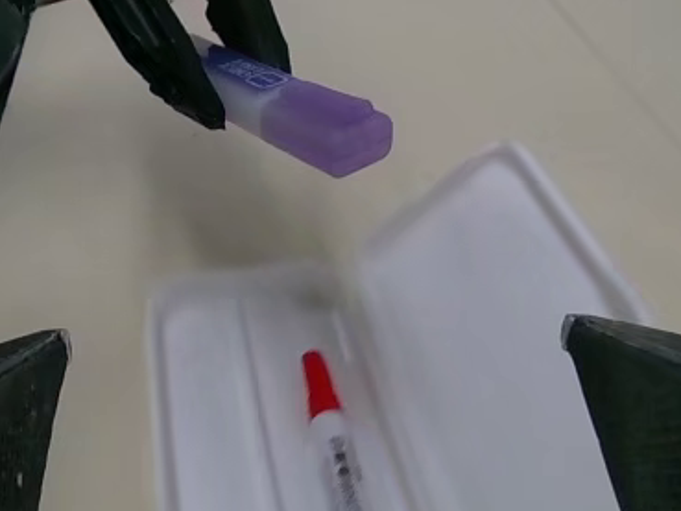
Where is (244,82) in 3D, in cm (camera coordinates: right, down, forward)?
(-3.1, -5.6, 23.4)

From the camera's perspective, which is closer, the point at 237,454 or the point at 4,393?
the point at 4,393

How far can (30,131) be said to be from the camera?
1.351ft

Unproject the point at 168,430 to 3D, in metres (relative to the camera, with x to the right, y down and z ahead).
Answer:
(-0.066, 0.067, 0.271)

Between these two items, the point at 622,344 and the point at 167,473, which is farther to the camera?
the point at 167,473

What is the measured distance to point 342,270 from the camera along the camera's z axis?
339mm

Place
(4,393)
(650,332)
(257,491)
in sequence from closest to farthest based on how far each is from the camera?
(4,393)
(650,332)
(257,491)

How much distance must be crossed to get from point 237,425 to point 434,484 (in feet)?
0.248

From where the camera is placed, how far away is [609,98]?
0.471 meters

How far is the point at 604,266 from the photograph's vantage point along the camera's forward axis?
0.239 meters

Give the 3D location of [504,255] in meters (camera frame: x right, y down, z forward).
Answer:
(0.059, 0.000, 0.274)

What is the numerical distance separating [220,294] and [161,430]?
0.242ft

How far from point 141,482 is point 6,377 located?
195mm

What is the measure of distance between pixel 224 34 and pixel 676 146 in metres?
0.291

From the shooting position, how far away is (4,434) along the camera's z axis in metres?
0.074

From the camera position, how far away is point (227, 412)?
280 millimetres

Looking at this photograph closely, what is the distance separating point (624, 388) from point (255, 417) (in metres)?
0.204

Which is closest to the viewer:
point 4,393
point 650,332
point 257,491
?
point 4,393

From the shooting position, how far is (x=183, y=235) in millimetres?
352

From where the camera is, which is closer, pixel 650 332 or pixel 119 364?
pixel 650 332

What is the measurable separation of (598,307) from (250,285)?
0.151 meters

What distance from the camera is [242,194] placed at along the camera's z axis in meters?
0.377

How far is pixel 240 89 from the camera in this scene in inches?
9.10
